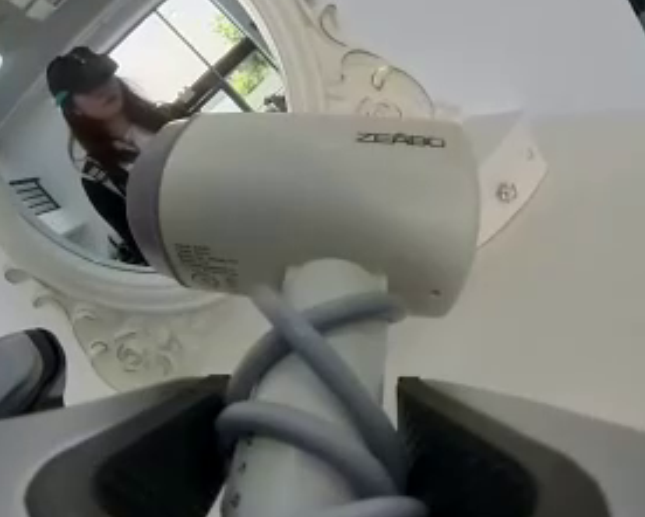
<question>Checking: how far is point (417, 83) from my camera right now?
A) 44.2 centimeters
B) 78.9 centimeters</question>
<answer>A</answer>
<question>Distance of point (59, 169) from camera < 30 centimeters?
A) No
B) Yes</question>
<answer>A</answer>
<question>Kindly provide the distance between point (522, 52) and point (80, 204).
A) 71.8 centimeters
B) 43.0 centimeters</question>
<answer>A</answer>
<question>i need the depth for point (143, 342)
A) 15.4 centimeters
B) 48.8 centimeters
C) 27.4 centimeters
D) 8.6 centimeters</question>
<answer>B</answer>
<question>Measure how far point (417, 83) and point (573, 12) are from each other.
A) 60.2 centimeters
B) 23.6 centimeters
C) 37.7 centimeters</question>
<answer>C</answer>
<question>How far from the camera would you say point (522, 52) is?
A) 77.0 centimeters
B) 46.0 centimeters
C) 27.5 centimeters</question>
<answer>B</answer>
